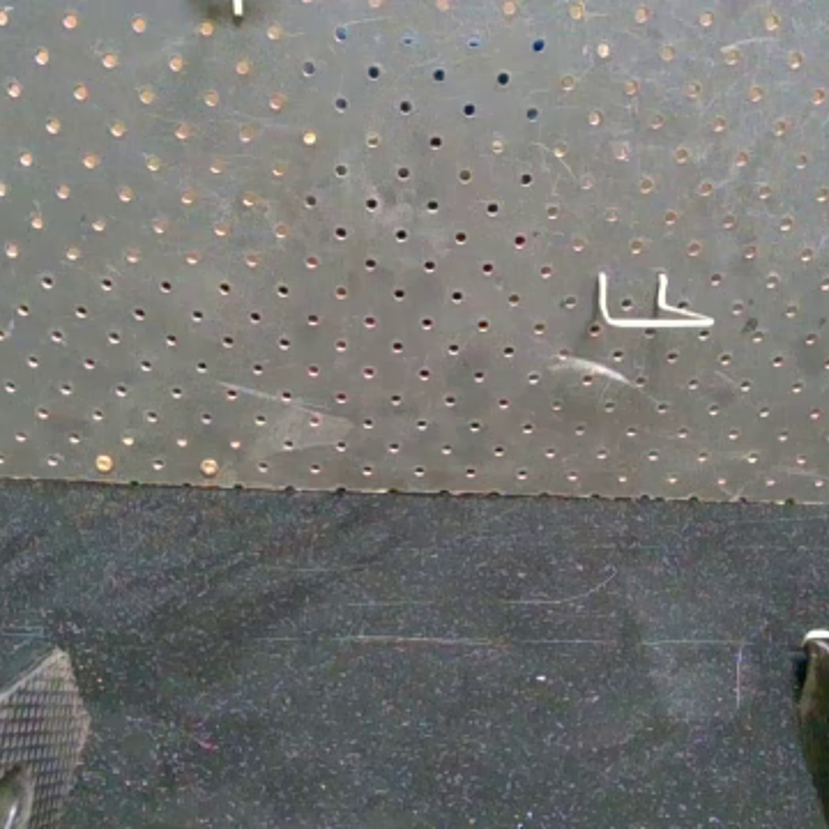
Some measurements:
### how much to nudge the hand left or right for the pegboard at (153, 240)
left by 13.4 cm

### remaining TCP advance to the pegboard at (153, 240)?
roughly 24.7 cm

